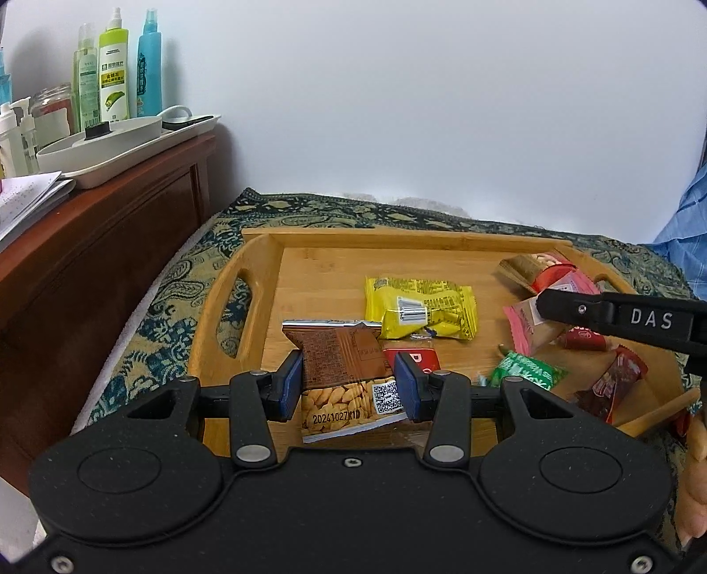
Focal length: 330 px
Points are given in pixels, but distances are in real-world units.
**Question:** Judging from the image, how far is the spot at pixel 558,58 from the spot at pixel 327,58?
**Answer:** roughly 374 mm

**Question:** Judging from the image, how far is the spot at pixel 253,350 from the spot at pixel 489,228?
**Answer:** roughly 368 mm

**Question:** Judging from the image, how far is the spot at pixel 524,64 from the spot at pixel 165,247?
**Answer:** roughly 573 mm

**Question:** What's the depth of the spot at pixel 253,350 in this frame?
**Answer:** roughly 198 mm

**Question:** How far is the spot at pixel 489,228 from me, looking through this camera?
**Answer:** roughly 435 mm

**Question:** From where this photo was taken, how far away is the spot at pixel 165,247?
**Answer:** roughly 342 mm

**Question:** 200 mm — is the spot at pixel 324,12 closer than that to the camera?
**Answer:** no

